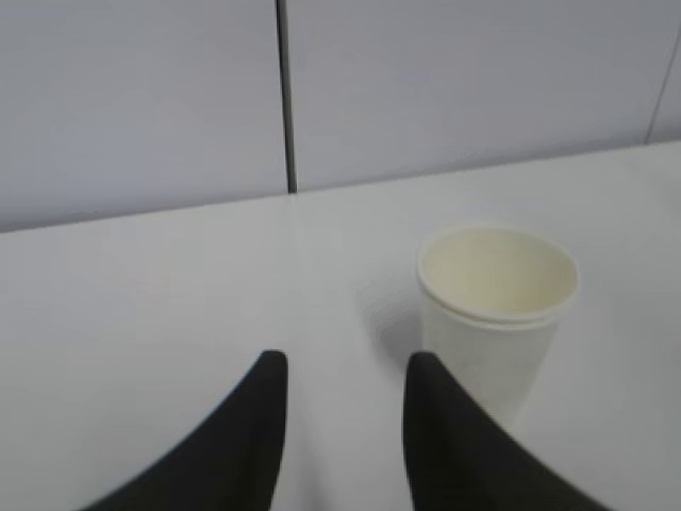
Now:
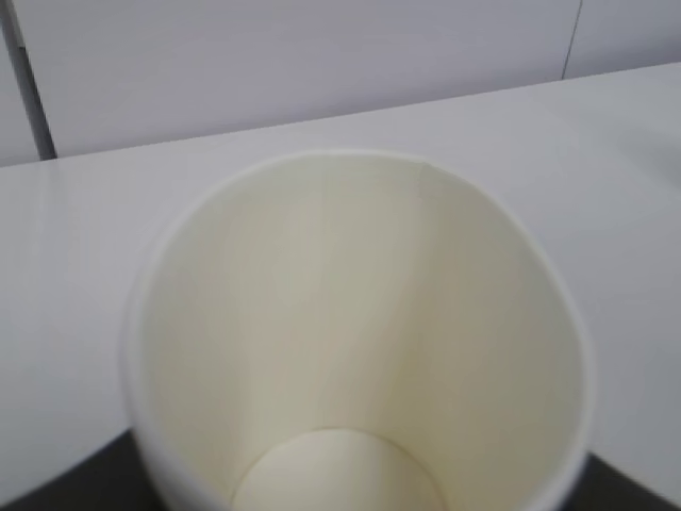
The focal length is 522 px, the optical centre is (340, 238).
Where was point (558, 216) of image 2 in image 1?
[613, 247]
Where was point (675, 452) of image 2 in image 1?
[646, 371]
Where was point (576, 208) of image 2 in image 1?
[627, 242]
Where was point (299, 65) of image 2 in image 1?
[444, 136]
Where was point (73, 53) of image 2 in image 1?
[315, 133]
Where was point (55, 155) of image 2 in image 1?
[294, 190]
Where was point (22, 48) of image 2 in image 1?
[289, 131]
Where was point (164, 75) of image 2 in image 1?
[361, 144]
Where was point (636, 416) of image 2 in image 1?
[629, 354]
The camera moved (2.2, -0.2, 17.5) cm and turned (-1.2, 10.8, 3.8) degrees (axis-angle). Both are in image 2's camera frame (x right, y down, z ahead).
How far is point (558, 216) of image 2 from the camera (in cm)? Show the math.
Match in image 1: (613, 247)
Lens distortion: small
With the camera's turn undone = (613, 247) rotated by (1.2, -10.8, -3.8) degrees = (497, 222)
Disparity in x = 497 - 558 = -61 px
Pixels from centre = 497 - 340 = 157 px
Depth = (focal length * move right - pixels from centre * move ahead) / disparity = (522 * 2.2 - 157 * 17.5) / (-61) = (1148.4 - 2747.5) / (-61) = -1599.1 / (-61) = 26.2 cm
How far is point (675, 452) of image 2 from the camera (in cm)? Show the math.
Match in image 1: (646, 371)
Lens distortion: small
With the camera's turn undone = (646, 371) rotated by (1.2, -10.8, -3.8) degrees = (531, 333)
Disparity in x = 531 - 675 = -144 px
Pixels from centre = 531 - 340 = 191 px
Depth = (focal length * move right - pixels from centre * move ahead) / disparity = (522 * 2.2 - 191 * 17.5) / (-144) = (1148.4 - 3342.5) / (-144) = -2194.1 / (-144) = 15.2 cm
